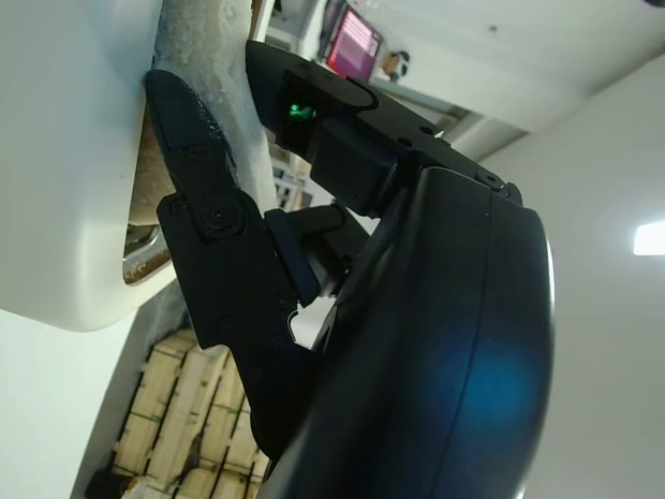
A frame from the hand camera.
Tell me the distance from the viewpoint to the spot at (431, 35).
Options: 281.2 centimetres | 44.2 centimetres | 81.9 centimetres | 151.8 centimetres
281.2 centimetres
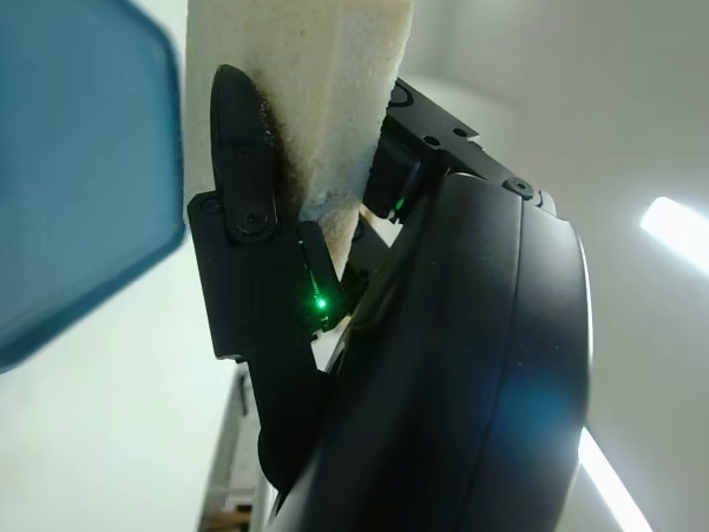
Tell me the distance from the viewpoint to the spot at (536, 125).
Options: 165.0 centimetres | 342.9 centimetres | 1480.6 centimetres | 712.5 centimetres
342.9 centimetres
